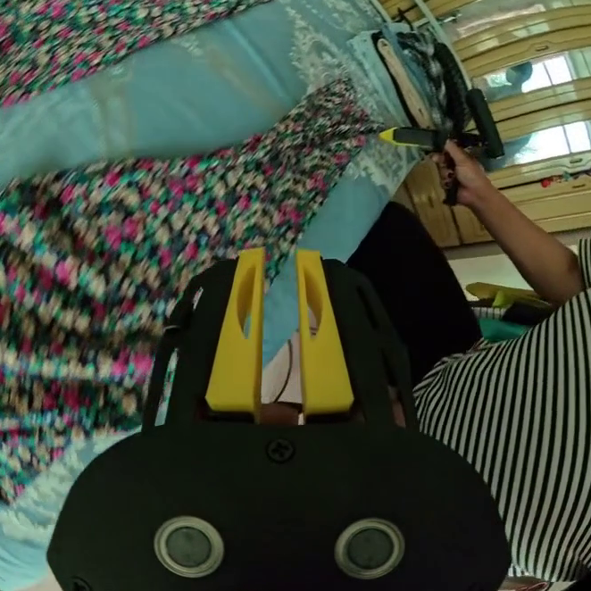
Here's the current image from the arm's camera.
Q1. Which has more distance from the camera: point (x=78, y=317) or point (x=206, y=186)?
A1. point (x=206, y=186)

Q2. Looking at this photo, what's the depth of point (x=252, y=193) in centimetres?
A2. 20.5 centimetres

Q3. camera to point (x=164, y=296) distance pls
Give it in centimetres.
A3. 16.1 centimetres

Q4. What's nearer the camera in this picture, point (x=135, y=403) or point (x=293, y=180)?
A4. point (x=135, y=403)

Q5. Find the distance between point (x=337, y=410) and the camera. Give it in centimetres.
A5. 6.7 centimetres

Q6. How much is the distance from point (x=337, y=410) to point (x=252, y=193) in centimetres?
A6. 19.1 centimetres

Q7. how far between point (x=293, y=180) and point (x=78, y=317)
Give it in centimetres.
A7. 22.0 centimetres

